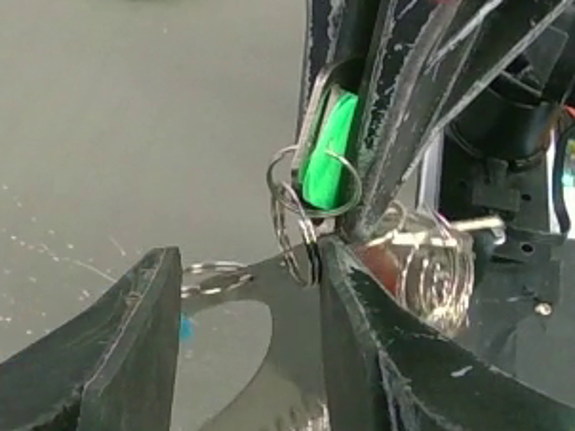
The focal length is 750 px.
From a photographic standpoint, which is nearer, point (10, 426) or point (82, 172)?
point (10, 426)

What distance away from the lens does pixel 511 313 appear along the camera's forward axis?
17.24 inches

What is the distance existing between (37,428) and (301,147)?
0.089 m

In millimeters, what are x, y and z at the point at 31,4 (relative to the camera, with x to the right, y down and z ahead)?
(-199, -163, 556)

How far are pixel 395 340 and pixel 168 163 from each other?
39.6cm

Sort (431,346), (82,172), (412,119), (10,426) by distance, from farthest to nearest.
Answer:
(82,172) > (412,119) > (431,346) > (10,426)

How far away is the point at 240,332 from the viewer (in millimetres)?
415

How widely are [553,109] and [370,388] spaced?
40.6 centimetres

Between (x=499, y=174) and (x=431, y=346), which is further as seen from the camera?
(x=499, y=174)

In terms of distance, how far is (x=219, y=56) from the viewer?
21.43 inches

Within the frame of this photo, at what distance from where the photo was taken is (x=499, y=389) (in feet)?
0.265

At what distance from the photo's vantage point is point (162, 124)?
498mm

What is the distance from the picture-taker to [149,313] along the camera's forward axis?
10.7 cm

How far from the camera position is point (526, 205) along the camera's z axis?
47.8cm

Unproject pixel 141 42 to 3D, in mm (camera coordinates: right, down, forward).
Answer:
(-109, -129, 544)

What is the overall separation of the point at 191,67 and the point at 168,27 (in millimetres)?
48

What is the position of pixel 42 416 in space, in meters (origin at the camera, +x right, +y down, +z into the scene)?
(-0.022, 0.018, 0.065)

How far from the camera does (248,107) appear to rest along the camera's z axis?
1.695 feet

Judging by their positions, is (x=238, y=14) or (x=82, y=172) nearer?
(x=82, y=172)

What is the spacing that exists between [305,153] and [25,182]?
36.2cm

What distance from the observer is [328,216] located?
5.55 inches

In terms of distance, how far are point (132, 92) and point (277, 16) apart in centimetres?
13.9

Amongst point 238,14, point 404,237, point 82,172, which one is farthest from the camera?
point 238,14
